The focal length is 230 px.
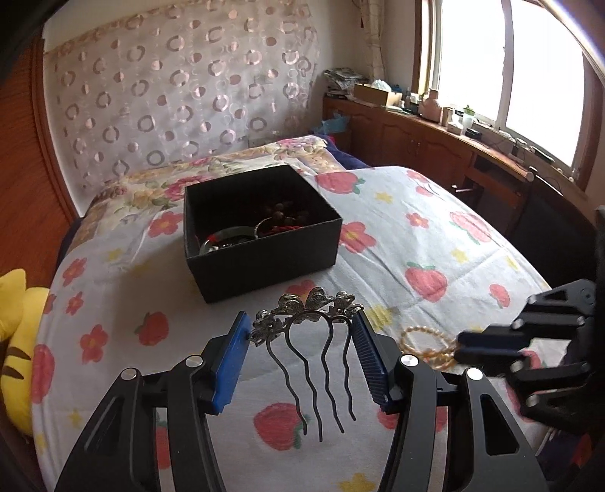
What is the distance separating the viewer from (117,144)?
126.5 cm

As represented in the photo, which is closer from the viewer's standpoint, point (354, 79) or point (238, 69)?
point (238, 69)

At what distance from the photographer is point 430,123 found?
1140 mm

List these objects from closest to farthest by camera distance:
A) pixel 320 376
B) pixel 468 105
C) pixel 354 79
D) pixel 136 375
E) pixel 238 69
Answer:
1. pixel 136 375
2. pixel 320 376
3. pixel 468 105
4. pixel 238 69
5. pixel 354 79

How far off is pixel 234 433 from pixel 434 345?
167 mm

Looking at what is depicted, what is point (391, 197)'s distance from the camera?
0.329m

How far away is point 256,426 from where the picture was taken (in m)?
0.121

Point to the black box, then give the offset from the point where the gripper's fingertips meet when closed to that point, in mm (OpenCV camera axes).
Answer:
[265, 242], offset (-27, -46, 39)

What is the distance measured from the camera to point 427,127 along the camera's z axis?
1.106 meters

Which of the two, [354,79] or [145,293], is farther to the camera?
[354,79]

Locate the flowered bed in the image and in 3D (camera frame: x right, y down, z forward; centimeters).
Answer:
(435, 235), at (17.3, -2.9, 26.6)

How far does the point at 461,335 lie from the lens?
12.9 cm

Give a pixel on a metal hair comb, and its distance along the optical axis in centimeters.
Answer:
[291,306], 11.6 centimeters

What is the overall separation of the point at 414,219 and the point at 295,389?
0.260 metres

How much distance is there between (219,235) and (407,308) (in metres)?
0.204

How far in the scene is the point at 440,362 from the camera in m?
0.149

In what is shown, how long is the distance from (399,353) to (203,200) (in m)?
0.244

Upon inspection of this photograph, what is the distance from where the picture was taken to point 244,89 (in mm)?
1516

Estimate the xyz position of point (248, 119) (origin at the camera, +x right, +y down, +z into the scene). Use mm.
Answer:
(-461, -1192, 1714)

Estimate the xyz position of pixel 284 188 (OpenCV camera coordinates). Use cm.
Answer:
(-2.2, -8.3, 27.3)
